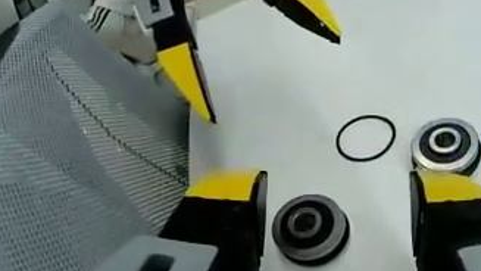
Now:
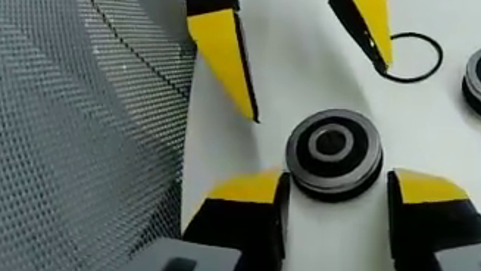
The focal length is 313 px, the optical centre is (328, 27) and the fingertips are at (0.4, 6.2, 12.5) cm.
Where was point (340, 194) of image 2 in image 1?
[318, 259]
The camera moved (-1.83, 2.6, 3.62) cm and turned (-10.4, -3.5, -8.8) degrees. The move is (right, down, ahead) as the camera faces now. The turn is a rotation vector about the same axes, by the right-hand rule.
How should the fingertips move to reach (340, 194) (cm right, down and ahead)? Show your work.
In image 1: (318, 259)
Lens distortion: too large to triangulate
Estimated depth: about 11.8 cm
Right of the camera: about 0.5 cm
Down from the camera: about 7.0 cm
Offset = (right, down, depth) - fingertips = (0.5, 7.0, 11.8) - (0.4, 6.2, 12.5) = (0.1, 0.8, -0.7) cm
Would closing now pinch that exact spot? yes
